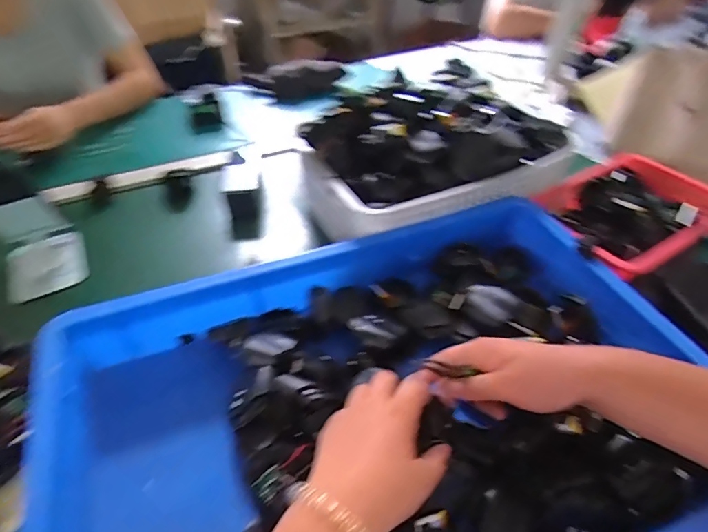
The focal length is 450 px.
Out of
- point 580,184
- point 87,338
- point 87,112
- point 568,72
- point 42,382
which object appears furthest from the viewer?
point 568,72

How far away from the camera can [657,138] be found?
2.641 feet

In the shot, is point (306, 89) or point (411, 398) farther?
point (306, 89)

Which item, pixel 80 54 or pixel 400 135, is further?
pixel 80 54

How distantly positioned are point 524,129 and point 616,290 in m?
0.25

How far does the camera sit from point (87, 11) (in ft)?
3.07

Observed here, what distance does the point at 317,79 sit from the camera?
39.97 inches

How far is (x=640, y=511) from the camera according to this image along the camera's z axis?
0.35m

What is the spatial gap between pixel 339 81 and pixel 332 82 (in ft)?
0.07

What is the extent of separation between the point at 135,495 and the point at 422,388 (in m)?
0.27

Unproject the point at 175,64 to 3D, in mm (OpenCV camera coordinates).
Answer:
(-658, -742, 1663)

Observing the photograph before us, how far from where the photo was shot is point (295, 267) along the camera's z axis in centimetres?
49.1

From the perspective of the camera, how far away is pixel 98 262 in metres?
0.75

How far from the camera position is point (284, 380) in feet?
1.39

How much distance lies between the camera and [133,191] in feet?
2.44

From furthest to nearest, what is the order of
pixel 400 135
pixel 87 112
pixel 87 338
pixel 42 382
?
pixel 87 112, pixel 400 135, pixel 87 338, pixel 42 382

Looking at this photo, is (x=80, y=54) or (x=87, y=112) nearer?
(x=87, y=112)

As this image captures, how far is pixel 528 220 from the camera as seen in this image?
55.2 centimetres

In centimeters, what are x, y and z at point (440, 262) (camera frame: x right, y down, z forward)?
(10.7, -0.4, 55.9)

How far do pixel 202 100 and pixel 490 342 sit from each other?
774 mm

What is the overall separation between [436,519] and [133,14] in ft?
6.19

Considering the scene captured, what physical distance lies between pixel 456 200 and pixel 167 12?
1.57 meters

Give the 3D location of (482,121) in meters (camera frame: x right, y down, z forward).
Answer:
(0.166, -0.187, 0.584)
